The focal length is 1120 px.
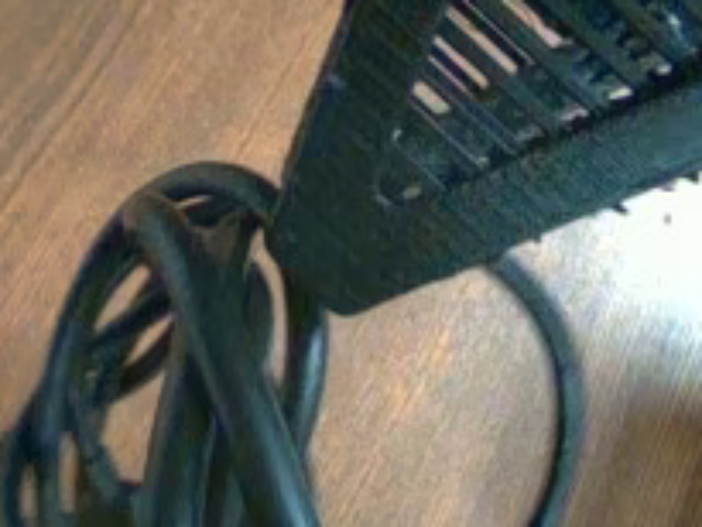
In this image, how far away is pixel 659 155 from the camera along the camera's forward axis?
128mm

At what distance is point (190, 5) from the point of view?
19.38 inches

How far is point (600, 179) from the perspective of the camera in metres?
0.131

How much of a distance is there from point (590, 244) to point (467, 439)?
96 millimetres

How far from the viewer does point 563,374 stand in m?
0.438

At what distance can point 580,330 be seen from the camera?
0.446 metres

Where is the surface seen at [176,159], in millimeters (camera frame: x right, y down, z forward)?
(-74, -44, 462)

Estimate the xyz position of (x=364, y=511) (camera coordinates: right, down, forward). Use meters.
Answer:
(0.003, 0.091, 0.412)

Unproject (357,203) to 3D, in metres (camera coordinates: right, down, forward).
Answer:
(0.000, -0.007, 0.137)

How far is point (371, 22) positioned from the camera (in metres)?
0.128

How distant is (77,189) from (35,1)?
0.321ft

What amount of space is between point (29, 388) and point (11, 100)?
0.428 ft

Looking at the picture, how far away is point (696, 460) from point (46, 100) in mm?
297

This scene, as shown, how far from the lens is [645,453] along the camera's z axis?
1.407ft

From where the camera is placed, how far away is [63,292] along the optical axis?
0.435 metres

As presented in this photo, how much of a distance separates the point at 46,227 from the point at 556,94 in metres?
0.349

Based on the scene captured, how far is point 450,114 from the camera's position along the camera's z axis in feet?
0.436
